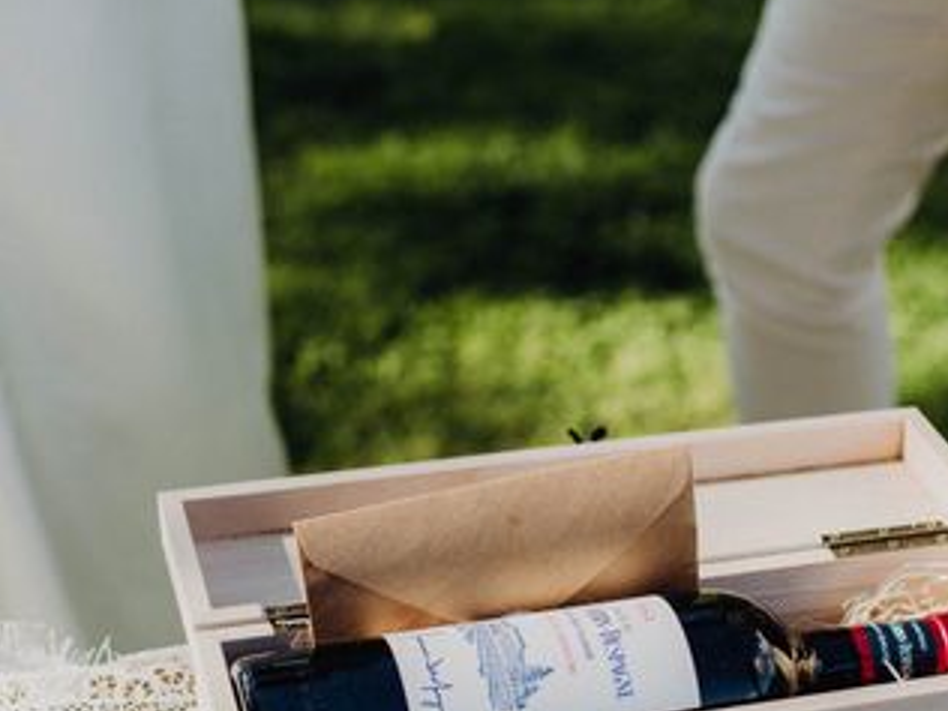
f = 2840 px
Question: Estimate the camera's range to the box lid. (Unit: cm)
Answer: Roughly 124.5 centimeters from the viewpoint.

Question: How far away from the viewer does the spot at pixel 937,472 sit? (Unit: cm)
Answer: Its depth is about 123.3 centimeters.

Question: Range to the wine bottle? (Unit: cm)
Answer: About 106.2 centimeters from the camera.

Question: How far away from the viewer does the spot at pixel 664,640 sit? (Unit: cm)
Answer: It's roughly 108.1 centimeters from the lens.

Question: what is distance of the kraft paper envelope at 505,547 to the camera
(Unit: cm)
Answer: About 111.8 centimeters from the camera.

